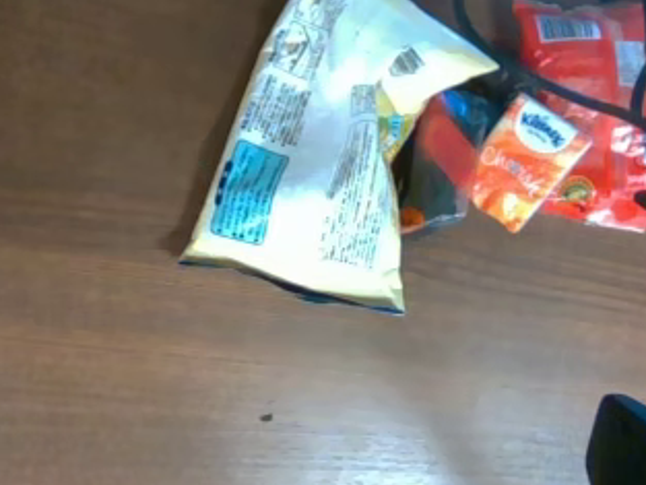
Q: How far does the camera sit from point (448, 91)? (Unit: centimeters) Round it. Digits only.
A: 44
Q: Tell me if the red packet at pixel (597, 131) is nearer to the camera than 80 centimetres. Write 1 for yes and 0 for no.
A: 1
